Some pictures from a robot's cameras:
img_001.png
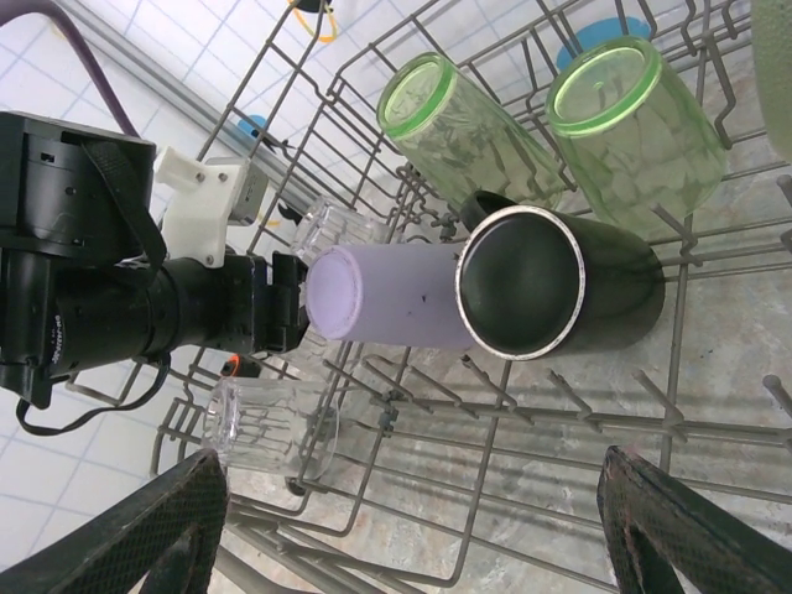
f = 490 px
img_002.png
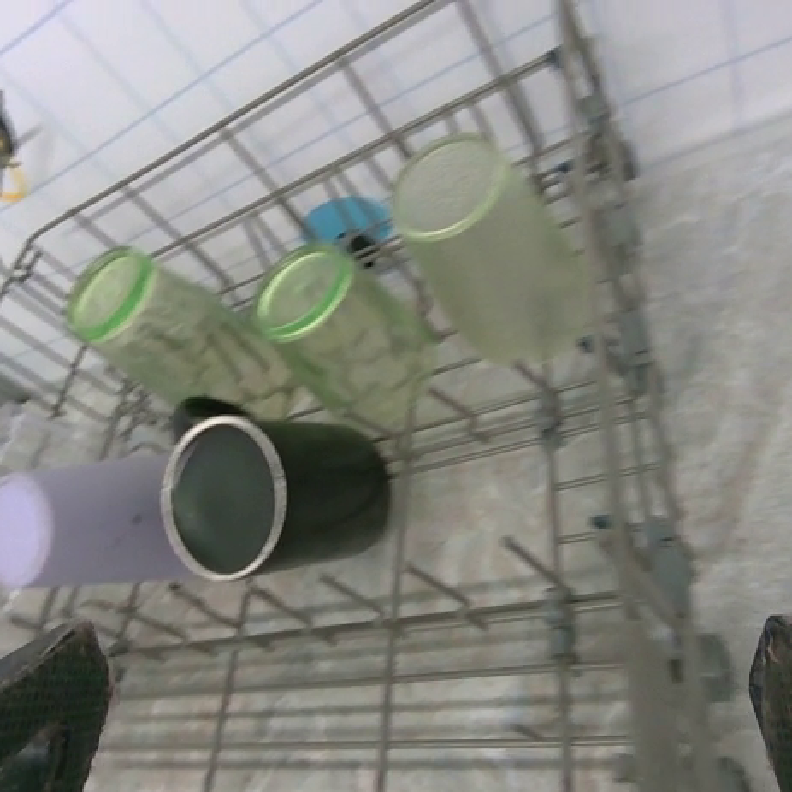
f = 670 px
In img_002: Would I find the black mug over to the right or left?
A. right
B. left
B
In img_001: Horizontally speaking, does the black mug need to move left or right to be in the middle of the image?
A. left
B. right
A
